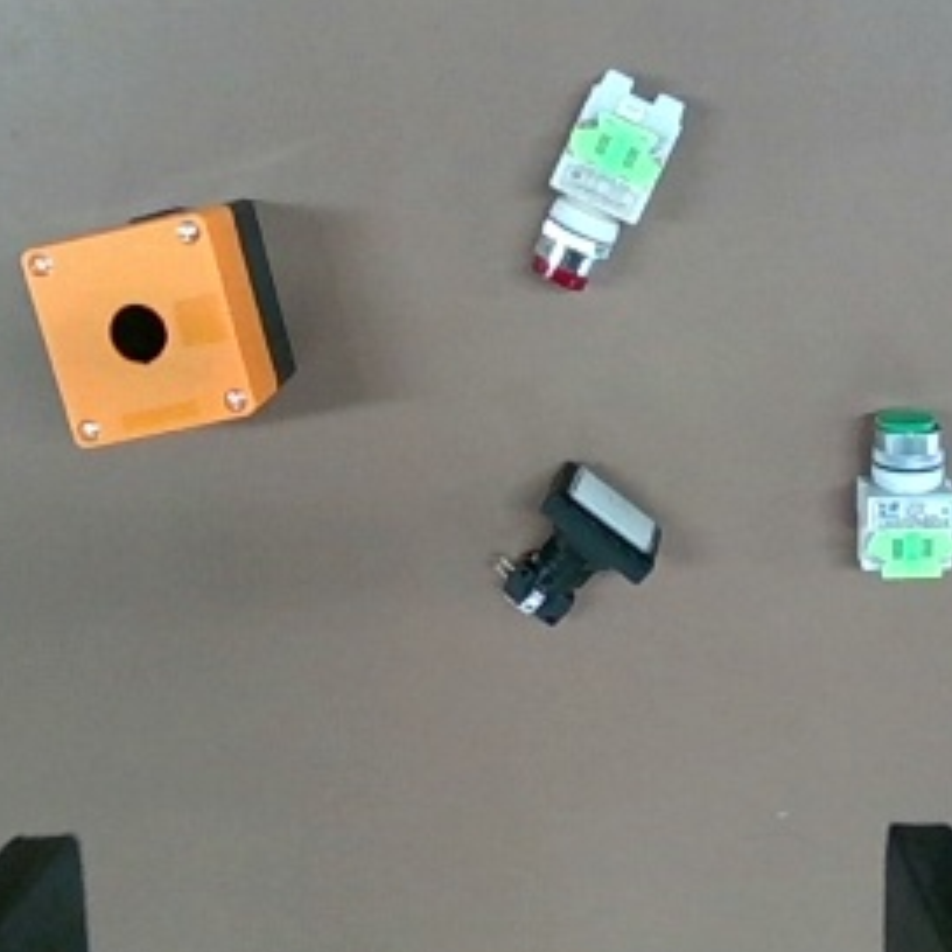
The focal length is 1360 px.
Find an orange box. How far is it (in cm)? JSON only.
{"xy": [162, 313], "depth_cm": 49.3}
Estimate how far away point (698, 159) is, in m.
0.536
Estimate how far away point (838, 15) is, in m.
0.523
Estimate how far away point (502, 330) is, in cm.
55.4
